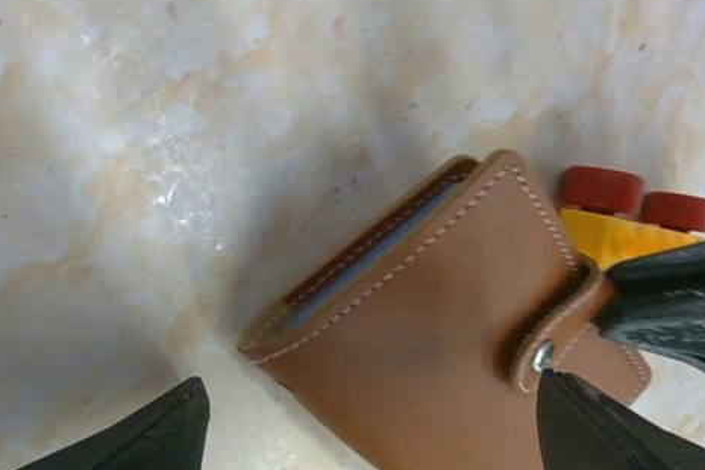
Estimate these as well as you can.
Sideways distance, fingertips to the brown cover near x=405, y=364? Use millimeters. 6 right
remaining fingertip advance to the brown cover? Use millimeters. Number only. 9
